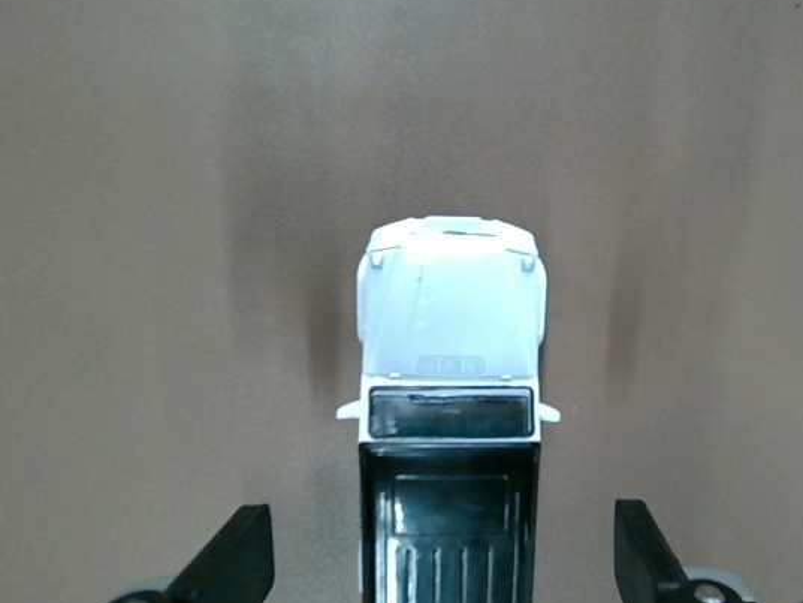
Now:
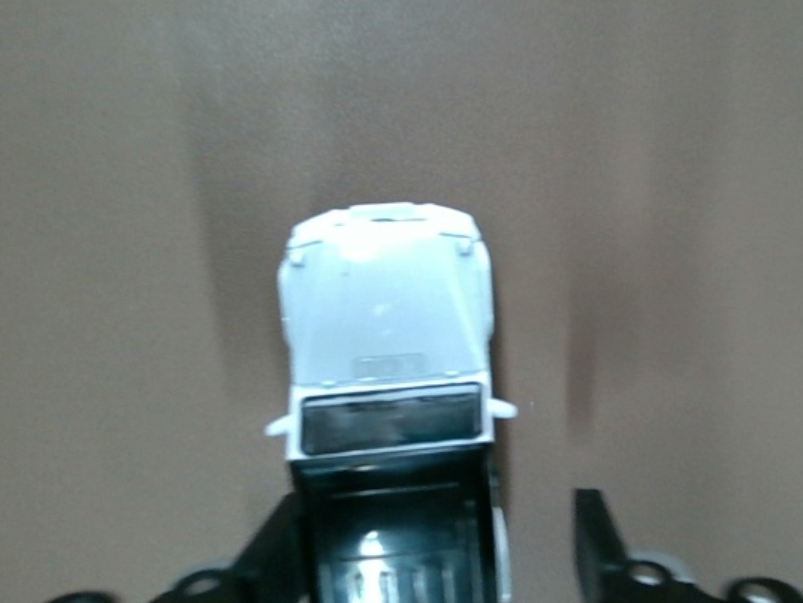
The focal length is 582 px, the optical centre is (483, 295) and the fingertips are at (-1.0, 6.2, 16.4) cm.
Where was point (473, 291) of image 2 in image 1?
[531, 304]
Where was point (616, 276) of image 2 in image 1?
[649, 280]
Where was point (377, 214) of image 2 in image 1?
[449, 226]
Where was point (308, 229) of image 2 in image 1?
[386, 235]
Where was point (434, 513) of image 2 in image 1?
[483, 501]
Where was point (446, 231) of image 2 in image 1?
[512, 247]
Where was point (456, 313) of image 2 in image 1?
[515, 323]
